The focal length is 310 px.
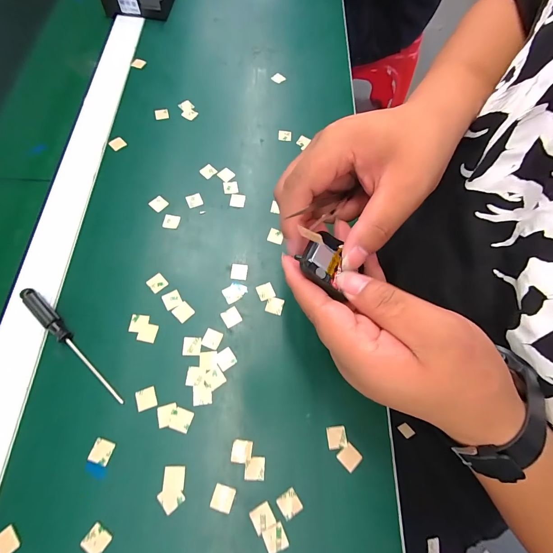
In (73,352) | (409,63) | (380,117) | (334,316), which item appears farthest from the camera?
(409,63)

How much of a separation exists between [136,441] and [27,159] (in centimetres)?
32.9

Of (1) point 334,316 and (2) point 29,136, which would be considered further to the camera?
(2) point 29,136

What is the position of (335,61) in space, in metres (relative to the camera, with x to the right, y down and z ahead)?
(0.081, -0.297, 0.430)

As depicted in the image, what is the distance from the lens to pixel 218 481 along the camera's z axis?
23.9cm

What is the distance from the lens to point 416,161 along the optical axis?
191 mm

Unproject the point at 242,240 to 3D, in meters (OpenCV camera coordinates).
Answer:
(-0.035, -0.037, 0.323)

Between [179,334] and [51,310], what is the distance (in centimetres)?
11.1

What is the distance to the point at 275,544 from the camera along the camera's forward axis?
0.225 m

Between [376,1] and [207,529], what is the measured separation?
1.072 metres

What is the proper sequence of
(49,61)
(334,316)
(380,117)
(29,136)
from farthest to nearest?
(49,61) > (29,136) > (380,117) > (334,316)

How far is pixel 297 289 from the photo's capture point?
19.4 cm

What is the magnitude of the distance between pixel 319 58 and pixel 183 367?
1.461 ft

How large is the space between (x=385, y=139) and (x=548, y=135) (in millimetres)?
98

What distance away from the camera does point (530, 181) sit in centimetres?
20.6

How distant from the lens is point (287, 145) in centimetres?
37.9

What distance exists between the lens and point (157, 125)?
1.240 feet

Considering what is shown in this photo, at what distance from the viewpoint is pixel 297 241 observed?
20.2cm

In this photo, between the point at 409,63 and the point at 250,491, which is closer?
the point at 250,491

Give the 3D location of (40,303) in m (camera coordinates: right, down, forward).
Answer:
(-0.204, 0.023, 0.269)

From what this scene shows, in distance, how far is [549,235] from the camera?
0.192m

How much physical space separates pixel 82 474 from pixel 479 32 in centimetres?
50.0

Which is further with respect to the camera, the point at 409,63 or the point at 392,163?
the point at 409,63
